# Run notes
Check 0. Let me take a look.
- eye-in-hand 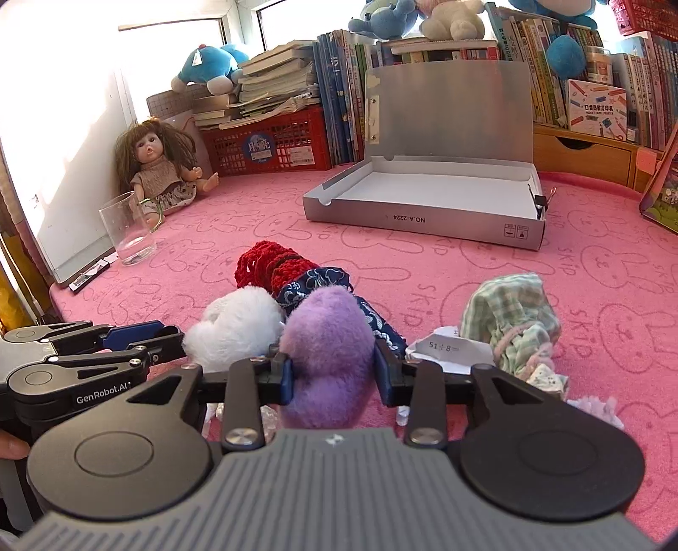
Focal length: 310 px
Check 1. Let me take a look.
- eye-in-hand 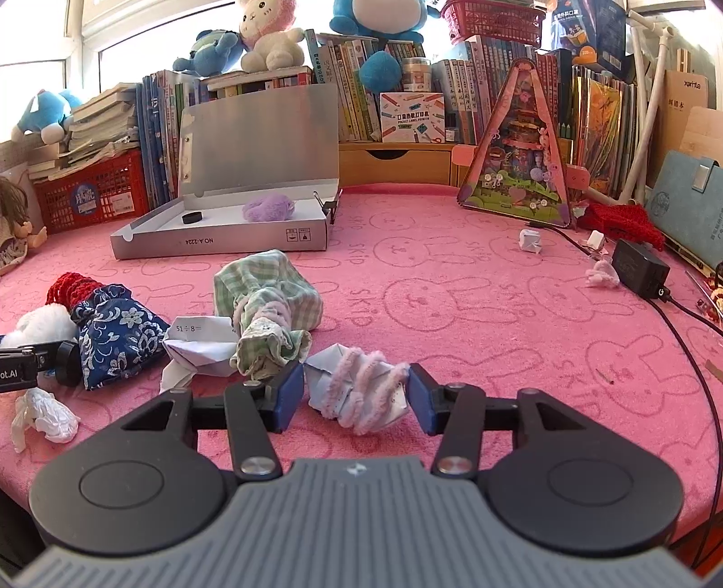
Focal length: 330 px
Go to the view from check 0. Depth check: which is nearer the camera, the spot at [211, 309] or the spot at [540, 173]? the spot at [211, 309]
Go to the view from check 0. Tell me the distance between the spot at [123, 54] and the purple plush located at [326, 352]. Around 85.7 cm.
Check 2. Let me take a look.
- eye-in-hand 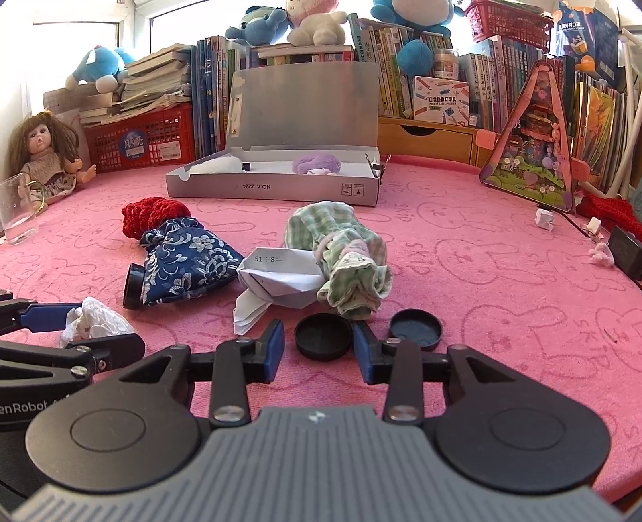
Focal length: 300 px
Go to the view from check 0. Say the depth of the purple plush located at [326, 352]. It's about 11.1 cm away.
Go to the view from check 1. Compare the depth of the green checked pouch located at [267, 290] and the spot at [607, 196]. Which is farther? The farther one is the spot at [607, 196].
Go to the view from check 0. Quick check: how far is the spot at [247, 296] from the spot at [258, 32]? approx 96.1 cm
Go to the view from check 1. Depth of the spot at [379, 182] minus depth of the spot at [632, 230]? Around 25.1 cm deeper.
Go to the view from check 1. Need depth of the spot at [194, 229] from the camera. About 34.9 cm from the camera.
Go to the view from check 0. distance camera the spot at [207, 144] Roughly 77.9 cm.
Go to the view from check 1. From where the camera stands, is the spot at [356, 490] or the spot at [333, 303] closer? That's the spot at [356, 490].
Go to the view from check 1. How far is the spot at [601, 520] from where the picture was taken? The depth is 3.4 cm.
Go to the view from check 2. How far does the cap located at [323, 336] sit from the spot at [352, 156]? About 44.0 cm apart.
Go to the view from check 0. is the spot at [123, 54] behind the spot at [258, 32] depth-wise no
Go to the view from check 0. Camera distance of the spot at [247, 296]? It's about 22.2 cm away.
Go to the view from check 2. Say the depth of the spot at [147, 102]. Somewhere near 54.0 cm.
